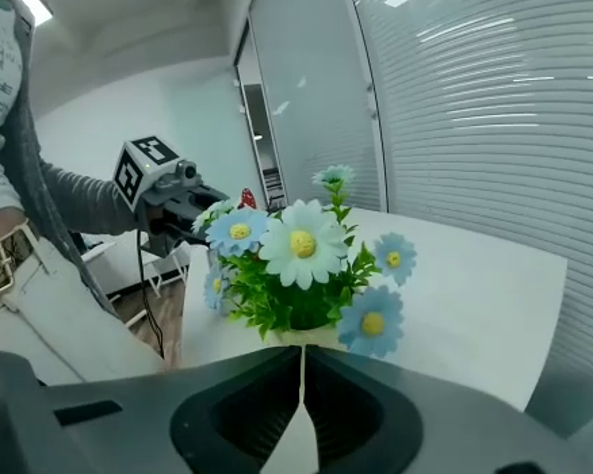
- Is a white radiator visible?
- No.
